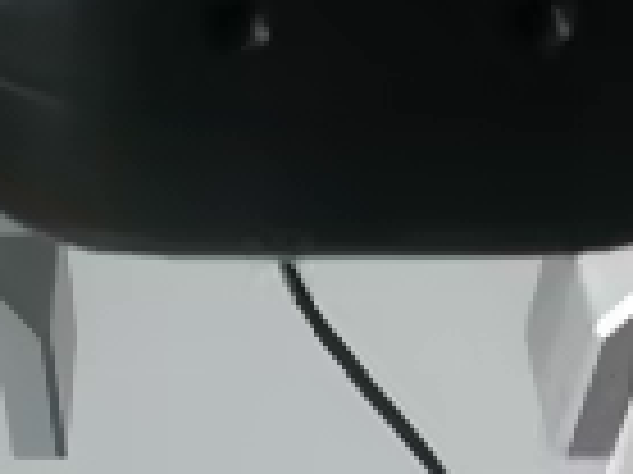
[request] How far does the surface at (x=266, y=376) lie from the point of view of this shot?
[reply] It's about 46 inches away.
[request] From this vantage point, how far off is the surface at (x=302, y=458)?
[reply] It's roughly 44 inches from the lens.
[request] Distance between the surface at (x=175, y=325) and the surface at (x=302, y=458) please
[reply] It's about 7 inches.
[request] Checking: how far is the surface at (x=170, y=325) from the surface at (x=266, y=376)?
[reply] Around 4 inches, point to point.
